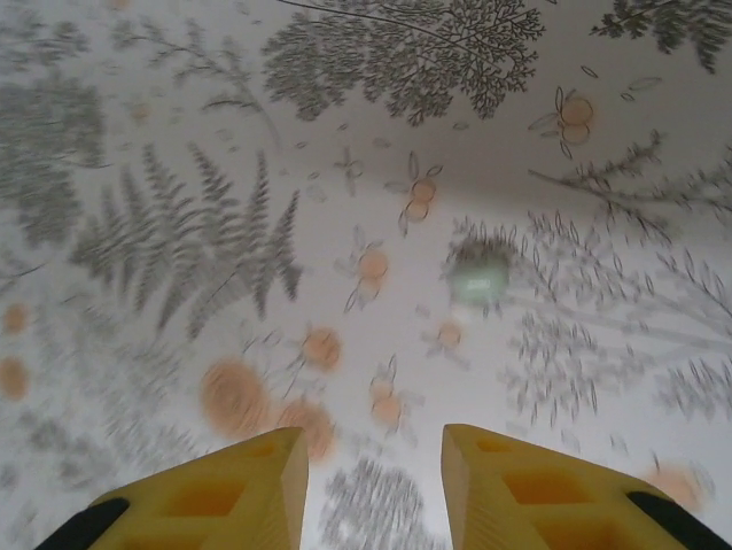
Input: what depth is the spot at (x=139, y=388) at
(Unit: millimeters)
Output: 245
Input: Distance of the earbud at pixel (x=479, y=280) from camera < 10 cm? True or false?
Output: false
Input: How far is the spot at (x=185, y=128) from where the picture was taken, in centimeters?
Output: 22.8
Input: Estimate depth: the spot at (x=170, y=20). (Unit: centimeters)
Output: 23.0
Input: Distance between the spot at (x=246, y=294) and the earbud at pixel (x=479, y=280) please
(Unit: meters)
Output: 0.110
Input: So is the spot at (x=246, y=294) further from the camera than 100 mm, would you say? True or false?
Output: true
